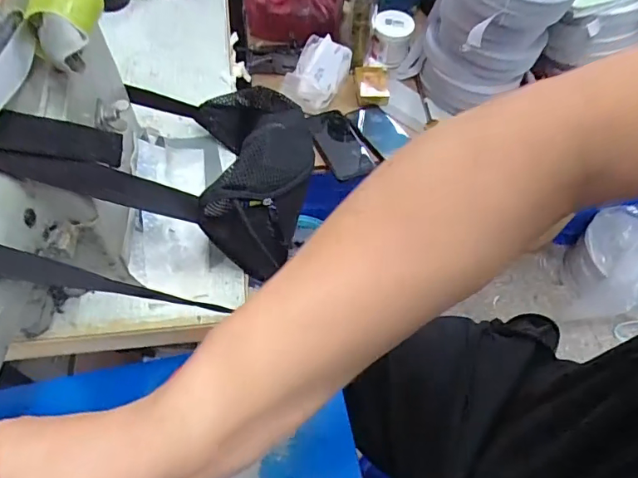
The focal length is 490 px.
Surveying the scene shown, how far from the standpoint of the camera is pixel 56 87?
0.335m

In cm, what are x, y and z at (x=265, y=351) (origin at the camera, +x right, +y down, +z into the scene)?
(-2.3, 4.8, 20.9)

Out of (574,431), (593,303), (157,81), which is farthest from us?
(593,303)

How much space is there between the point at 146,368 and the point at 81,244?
151 millimetres

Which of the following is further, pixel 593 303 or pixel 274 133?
pixel 593 303

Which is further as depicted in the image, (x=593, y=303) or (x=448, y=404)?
(x=593, y=303)

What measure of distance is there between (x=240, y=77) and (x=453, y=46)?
1.349 feet

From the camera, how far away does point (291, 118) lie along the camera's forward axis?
487 millimetres

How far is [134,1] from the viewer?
63.9 centimetres

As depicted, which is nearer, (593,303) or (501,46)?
(501,46)

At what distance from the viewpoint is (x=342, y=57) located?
3.002 feet

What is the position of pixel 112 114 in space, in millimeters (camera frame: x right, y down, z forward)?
(-165, -100, 395)

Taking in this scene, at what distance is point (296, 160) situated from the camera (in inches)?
18.86

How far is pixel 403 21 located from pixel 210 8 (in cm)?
45.7

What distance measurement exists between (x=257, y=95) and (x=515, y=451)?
1.372ft

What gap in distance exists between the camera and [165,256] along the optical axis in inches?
18.23

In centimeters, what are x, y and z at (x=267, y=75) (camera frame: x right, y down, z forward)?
(-9.8, -30.8, 93.0)

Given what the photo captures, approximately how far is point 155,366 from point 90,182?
0.696ft

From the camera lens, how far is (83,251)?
397mm

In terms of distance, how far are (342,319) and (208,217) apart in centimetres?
22.6

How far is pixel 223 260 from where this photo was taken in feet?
1.540

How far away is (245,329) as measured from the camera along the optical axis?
21.3 centimetres

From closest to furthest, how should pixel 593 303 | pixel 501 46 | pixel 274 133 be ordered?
pixel 274 133
pixel 501 46
pixel 593 303
